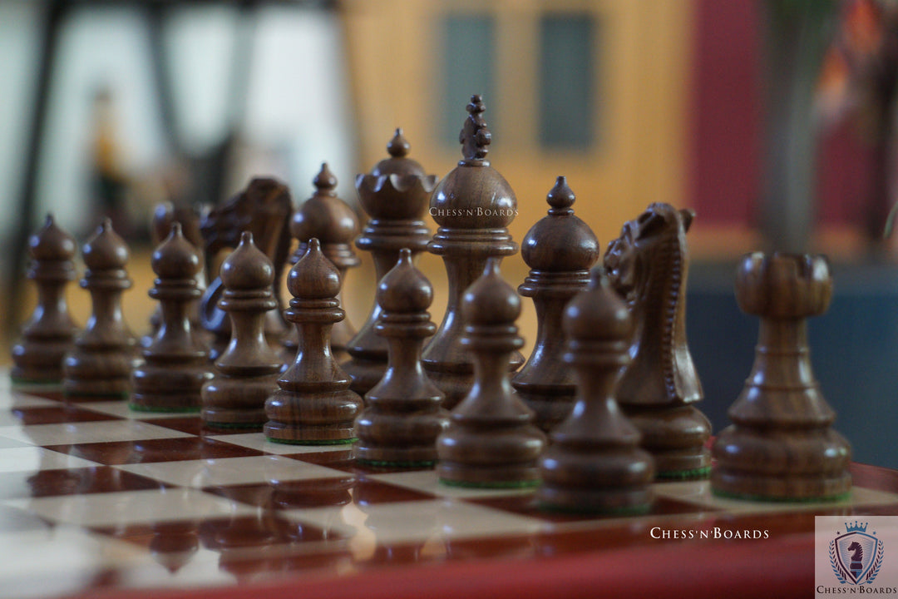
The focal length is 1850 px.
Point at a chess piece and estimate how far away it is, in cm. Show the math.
Position in the image: (466, 249)
Edges: (450, 408), (482, 101)
Span in pixels = sqrt((482 - 450)^2 + (408 - 101)^2) = 309 px
True span ≈ 9.3 cm
Distance from the camera = focal length * true span / span in pixels = 1850 * 9.3 / 309 = 55.7 cm
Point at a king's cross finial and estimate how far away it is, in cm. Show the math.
Position in the image: (475, 133)
Edges: (473, 164), (476, 94)
Span in pixels = sqrt((476 - 473)^2 + (164 - 94)^2) = 70 px
True span ≈ 2.1 cm
Distance from the camera = focal length * true span / span in pixels = 1850 * 2.1 / 70 = 55.5 cm
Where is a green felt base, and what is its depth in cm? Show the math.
Position in the image: (777, 497)
Edges: (711, 494), (850, 497)
Span in pixels = sqrt((850 - 711)^2 + (497 - 494)^2) = 139 px
True span ≈ 3.5 cm
Distance from the camera = focal length * true span / span in pixels = 1850 * 3.5 / 139 = 46.6 cm
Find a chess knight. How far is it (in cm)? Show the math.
Position in the image: (661, 341)
Edges: (648, 210), (674, 476)
Span in pixels = sqrt((674 - 648)^2 + (476 - 210)^2) = 267 px
True span ≈ 7.2 cm
Distance from the camera = focal length * true span / span in pixels = 1850 * 7.2 / 267 = 49.9 cm
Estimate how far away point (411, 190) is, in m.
0.601
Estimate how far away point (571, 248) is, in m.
0.534
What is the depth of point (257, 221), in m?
0.650
